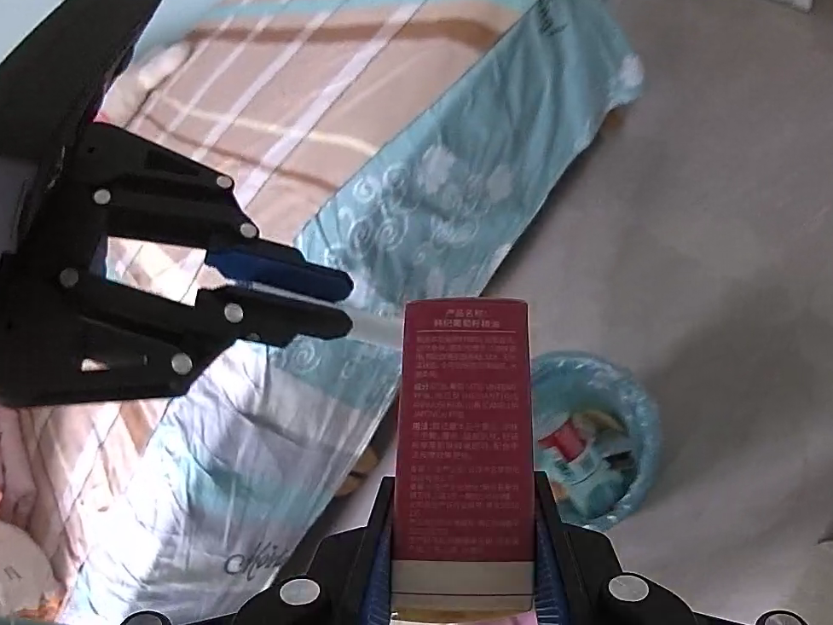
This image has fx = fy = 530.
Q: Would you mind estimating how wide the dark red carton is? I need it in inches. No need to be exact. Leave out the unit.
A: 1
